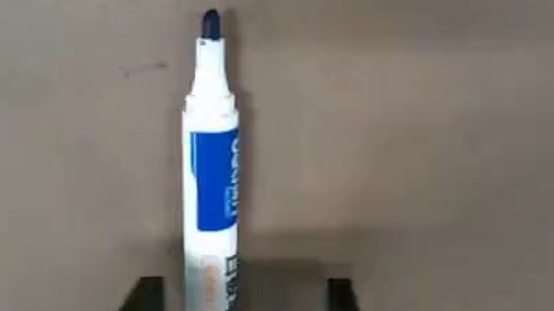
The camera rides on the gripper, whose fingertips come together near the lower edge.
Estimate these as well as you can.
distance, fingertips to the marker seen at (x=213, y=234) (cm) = 3
